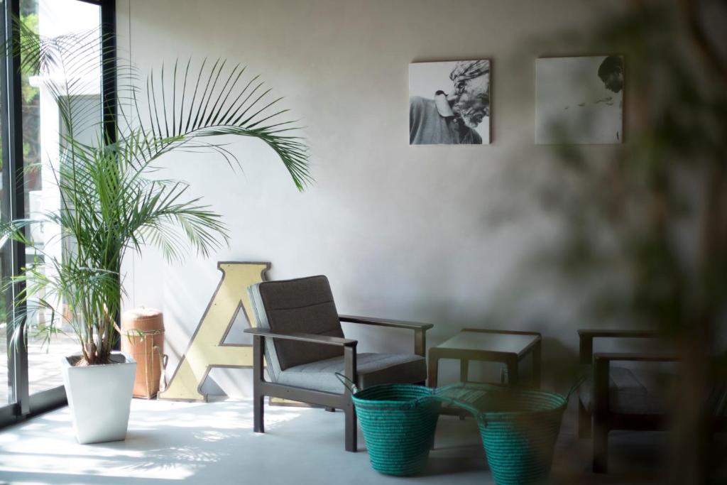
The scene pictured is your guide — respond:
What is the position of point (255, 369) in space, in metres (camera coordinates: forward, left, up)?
(4.15, 0.60, -0.71)

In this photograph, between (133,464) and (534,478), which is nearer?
(534,478)

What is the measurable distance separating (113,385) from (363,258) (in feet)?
5.45

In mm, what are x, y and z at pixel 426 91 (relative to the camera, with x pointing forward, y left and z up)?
(4469, -380, 915)

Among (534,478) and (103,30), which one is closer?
(534,478)

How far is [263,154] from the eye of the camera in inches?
189

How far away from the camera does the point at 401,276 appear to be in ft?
15.1

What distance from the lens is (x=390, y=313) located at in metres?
4.63

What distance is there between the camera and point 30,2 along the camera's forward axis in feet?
14.2

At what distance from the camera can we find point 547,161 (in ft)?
1.80

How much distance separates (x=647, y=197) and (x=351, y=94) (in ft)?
13.8

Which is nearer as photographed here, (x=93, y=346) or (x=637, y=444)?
(x=637, y=444)

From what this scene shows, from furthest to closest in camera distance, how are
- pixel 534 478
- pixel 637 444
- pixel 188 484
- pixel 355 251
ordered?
1. pixel 355 251
2. pixel 188 484
3. pixel 637 444
4. pixel 534 478

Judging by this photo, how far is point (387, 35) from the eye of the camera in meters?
4.55

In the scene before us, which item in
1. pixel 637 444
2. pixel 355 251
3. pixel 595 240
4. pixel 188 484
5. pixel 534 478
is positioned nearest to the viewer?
pixel 595 240

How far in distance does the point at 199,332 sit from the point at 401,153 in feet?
5.80

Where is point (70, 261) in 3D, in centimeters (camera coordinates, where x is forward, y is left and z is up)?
(378, 150, -10)

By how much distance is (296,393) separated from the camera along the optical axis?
3961 millimetres

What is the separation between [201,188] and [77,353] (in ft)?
4.47

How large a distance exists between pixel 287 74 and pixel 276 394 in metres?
2.02

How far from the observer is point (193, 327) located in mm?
4965

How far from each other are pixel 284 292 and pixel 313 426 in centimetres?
79

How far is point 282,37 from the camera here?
186 inches
